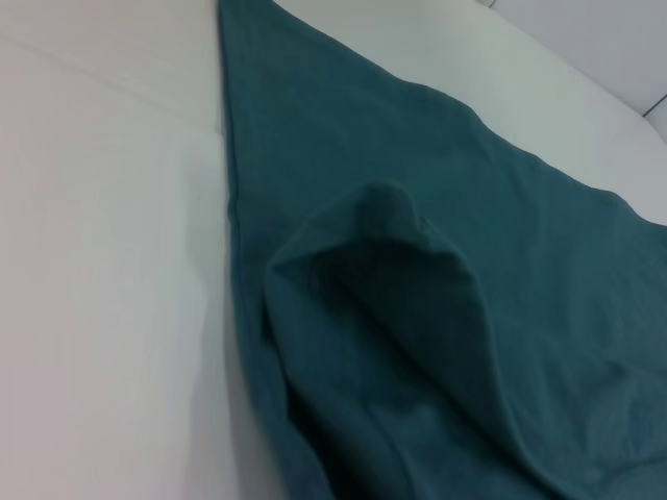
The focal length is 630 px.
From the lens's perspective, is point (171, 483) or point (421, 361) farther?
point (421, 361)

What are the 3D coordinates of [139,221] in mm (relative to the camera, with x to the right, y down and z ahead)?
(-73, -13, 247)

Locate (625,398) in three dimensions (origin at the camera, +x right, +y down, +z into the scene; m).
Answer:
(0.177, 0.086, 0.380)

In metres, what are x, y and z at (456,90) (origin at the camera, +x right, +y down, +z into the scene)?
(0.119, -0.150, 0.581)

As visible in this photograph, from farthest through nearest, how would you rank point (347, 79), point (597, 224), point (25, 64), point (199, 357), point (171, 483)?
point (597, 224) > point (347, 79) > point (25, 64) > point (199, 357) > point (171, 483)

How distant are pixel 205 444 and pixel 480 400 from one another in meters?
0.13

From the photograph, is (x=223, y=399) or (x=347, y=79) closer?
(x=223, y=399)

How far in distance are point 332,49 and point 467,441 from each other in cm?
30.4

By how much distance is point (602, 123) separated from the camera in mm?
841

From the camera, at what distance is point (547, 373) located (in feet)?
1.15

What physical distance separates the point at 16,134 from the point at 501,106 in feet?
1.62

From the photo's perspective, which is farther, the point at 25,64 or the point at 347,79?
the point at 347,79

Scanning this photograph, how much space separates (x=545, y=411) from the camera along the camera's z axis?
0.32 metres

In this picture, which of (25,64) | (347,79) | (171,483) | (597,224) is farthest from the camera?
(597,224)

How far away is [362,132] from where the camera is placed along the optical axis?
40.8cm

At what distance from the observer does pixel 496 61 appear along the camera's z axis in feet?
2.38

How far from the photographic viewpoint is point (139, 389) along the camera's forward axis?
0.20 m

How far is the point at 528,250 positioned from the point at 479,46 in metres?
0.37

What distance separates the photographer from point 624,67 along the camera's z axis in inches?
38.72

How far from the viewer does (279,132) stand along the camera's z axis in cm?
34.8

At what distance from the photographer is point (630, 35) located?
945 millimetres

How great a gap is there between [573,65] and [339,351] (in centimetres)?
86.2

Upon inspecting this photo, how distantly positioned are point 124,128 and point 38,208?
68 mm
